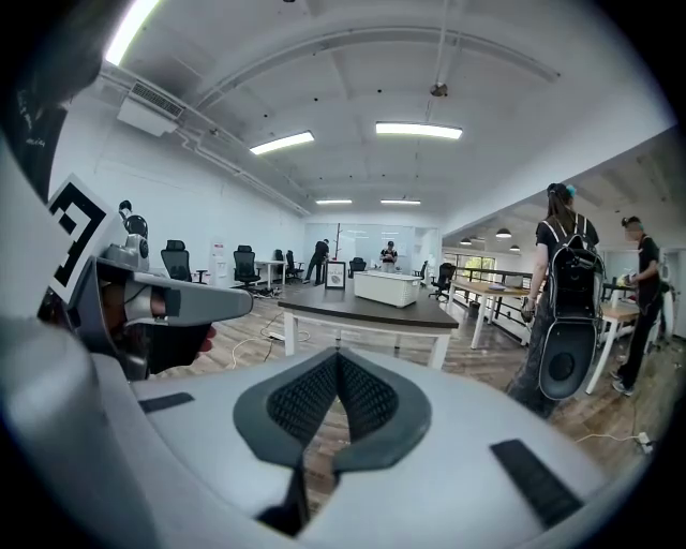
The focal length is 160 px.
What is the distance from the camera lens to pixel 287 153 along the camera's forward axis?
12.242ft

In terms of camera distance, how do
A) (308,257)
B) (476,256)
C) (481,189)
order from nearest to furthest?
1. (481,189)
2. (476,256)
3. (308,257)

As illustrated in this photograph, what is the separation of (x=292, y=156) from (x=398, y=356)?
5073mm

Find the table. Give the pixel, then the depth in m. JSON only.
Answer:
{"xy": [364, 312], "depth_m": 0.689}

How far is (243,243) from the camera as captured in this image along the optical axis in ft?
12.974

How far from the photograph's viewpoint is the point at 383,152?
3452 millimetres

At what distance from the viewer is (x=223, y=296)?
0.118 meters

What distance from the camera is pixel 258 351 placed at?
1.483 metres

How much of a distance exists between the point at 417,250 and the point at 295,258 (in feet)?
14.950

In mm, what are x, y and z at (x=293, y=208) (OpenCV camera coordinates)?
(-1793, -2430, 5910)

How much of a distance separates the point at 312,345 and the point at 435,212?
576.3 cm

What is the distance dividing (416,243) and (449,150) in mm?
3183

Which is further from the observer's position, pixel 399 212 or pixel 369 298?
pixel 399 212

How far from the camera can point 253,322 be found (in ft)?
7.080

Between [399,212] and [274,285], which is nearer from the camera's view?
[274,285]

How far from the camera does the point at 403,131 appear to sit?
5.800ft

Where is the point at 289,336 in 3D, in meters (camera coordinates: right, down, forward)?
(-0.253, 0.328, 0.776)

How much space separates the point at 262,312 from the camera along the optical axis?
101.59 inches
